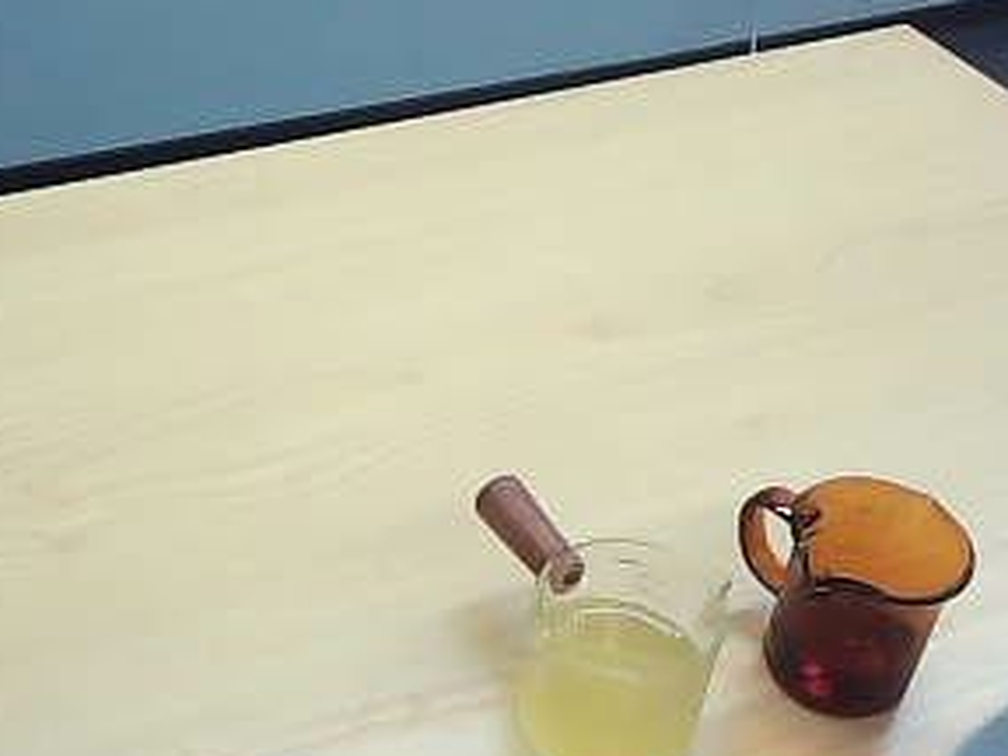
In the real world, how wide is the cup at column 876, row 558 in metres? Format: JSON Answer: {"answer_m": 0.063}
